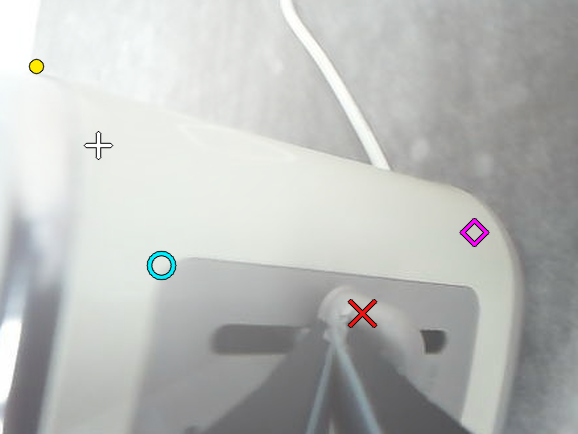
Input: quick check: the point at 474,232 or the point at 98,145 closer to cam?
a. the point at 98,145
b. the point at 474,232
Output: a
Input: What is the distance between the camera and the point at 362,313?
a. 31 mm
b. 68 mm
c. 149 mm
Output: c
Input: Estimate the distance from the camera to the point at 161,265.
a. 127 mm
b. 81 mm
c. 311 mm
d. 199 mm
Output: a
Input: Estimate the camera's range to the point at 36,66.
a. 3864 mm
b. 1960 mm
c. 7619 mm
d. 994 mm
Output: d
